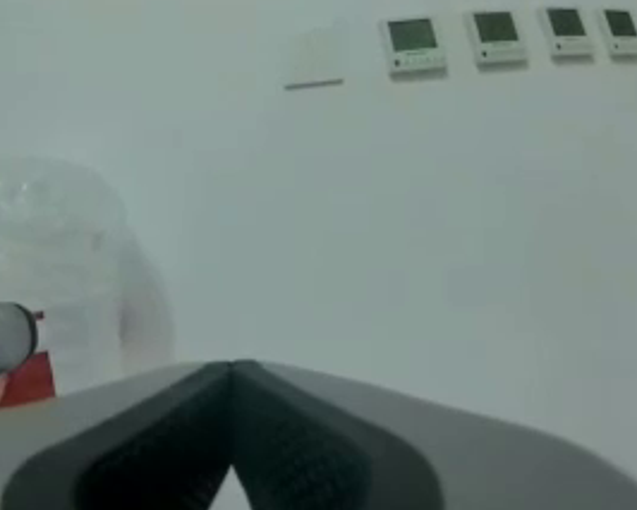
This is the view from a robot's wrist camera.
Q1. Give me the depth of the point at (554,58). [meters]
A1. Around 0.482 m.

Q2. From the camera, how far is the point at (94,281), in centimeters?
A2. Around 35.8 cm.

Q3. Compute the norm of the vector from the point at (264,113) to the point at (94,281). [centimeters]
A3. Around 32.2 cm.

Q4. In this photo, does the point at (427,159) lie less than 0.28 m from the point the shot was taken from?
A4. Nope.

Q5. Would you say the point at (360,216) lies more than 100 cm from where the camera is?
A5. Nope.

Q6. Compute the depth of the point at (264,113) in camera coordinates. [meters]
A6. Around 0.483 m.

